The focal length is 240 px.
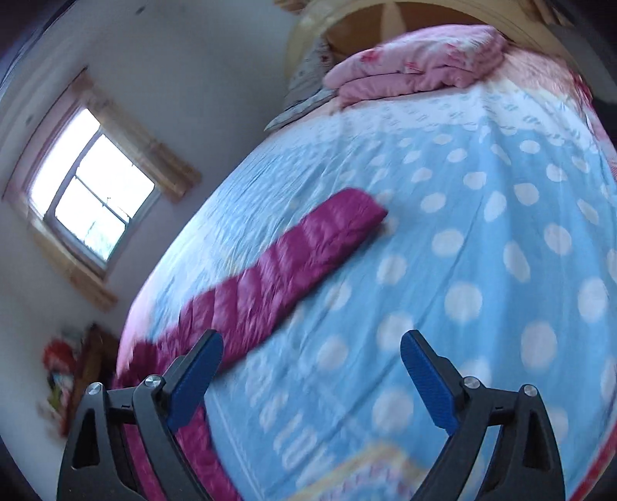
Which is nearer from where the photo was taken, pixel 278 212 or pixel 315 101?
pixel 278 212

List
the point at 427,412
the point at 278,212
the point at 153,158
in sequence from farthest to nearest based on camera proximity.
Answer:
the point at 153,158
the point at 278,212
the point at 427,412

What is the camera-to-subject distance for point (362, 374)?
160 mm

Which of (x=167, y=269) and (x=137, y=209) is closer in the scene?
(x=167, y=269)

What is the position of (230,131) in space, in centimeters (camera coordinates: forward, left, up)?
(174.8, 69.8, 114.4)

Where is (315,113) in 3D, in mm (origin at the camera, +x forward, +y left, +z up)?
(808, -17, 596)

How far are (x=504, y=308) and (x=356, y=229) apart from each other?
16.2 centimetres

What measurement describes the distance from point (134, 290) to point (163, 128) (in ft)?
4.674

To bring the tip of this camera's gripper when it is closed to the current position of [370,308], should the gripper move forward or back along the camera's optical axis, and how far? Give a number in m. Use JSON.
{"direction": "forward", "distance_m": 0.063}

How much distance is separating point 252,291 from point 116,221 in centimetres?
210.4

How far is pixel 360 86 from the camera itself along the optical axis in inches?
19.73

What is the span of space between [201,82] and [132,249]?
62.19 inches

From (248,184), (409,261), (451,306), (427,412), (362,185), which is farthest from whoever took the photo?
(248,184)

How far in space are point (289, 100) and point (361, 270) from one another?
1.298m

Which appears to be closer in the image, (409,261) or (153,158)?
(409,261)

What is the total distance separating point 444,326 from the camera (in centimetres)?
14.1

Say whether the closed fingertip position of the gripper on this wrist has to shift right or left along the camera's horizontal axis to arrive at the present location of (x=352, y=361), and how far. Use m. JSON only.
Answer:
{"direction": "right", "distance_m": 0.031}

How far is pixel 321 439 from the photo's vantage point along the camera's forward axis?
0.143 metres

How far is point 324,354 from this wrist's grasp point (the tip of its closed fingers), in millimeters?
75

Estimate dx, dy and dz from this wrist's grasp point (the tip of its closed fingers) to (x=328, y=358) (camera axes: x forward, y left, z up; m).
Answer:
(0.057, -0.013, -0.042)

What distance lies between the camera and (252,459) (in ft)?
0.528

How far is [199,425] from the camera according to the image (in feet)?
0.720

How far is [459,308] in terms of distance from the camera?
0.140 metres

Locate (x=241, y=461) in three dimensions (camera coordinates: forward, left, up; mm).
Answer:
(165, 68, -194)

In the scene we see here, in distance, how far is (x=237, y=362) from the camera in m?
0.248

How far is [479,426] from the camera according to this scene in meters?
0.042

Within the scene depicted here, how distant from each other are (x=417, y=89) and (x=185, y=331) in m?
0.669
